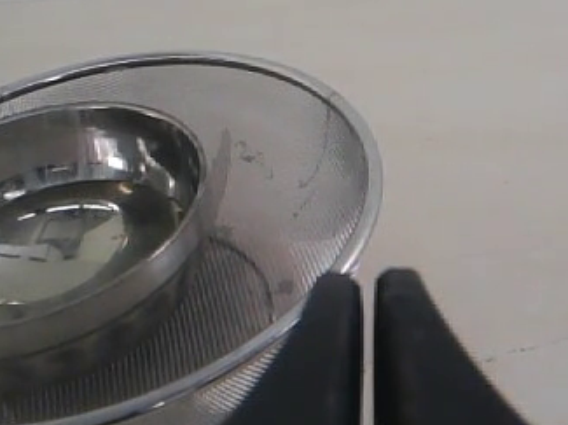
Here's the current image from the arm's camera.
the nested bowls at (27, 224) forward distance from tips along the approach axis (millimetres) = 241
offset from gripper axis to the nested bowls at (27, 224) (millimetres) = 150 left / 115 down
